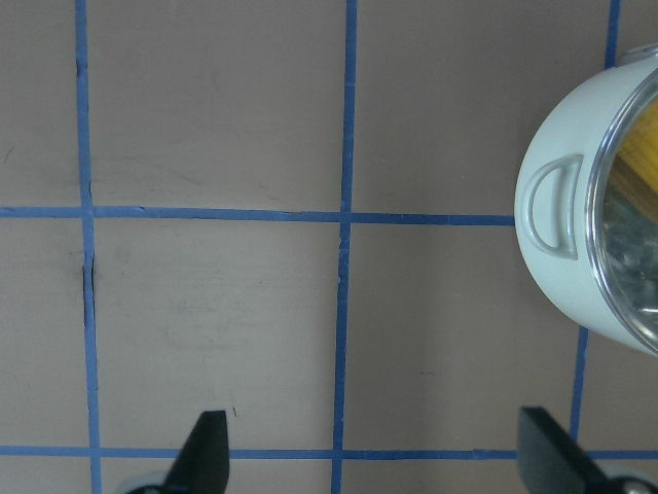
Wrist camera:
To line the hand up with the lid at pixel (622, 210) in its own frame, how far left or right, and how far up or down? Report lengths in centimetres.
Move 24.2 centimetres right and 6.4 centimetres up.
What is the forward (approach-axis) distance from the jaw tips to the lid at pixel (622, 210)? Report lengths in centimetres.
Close to 26.2 centimetres.
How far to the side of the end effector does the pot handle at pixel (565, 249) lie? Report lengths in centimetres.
My estimate is 15.6 centimetres right.
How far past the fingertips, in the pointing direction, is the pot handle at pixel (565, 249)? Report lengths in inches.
7.3 inches more.
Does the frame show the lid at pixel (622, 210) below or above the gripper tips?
In the frame, the lid at pixel (622, 210) is above the gripper tips.
